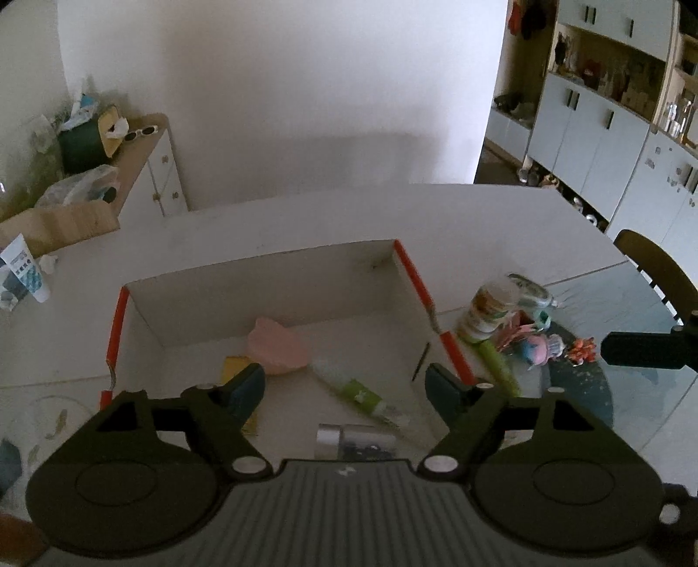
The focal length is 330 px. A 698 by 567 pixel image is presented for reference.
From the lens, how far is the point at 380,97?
3.398ft

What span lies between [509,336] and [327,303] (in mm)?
204

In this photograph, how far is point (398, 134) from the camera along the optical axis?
1.162 metres

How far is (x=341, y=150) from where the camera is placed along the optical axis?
1156 millimetres

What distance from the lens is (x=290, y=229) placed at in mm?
487

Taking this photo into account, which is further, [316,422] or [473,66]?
[473,66]

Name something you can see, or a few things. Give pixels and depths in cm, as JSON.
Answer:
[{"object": "small jar", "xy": [489, 312], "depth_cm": 31.4}, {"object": "pink heart-shaped dish", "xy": [277, 349], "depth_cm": 30.6}, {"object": "green stick", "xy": [500, 367], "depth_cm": 32.1}, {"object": "open cardboard box", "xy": [271, 284], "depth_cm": 31.1}, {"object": "white desk", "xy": [306, 218], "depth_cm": 50.8}, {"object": "silver cap", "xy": [329, 440], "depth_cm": 24.3}]

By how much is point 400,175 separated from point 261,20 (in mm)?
838

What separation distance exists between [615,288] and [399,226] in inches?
16.32

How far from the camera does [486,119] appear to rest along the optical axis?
1.192 metres

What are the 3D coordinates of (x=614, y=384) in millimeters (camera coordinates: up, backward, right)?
(-126, -310, 355)

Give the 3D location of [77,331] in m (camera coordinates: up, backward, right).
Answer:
(-0.059, -0.335, -0.374)

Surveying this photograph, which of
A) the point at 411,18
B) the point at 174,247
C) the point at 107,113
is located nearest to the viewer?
the point at 174,247

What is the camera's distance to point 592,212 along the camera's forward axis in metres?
1.827

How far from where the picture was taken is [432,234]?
0.494 m

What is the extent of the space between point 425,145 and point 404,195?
813mm

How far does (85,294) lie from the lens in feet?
1.247
